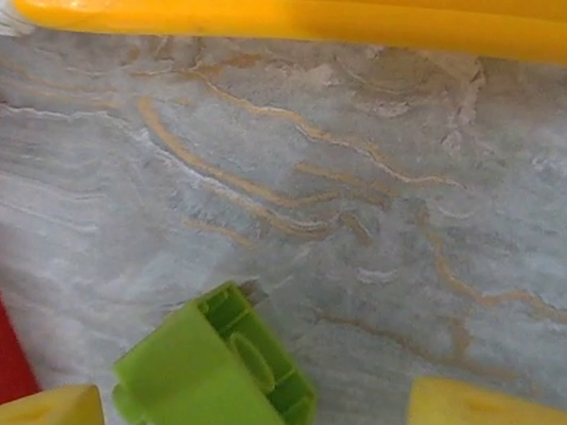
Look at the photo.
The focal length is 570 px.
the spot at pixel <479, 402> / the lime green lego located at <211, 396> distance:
4.2 centimetres
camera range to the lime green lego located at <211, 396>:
9.4 centimetres
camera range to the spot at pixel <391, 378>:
12.2 centimetres
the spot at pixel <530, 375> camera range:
11.9 centimetres
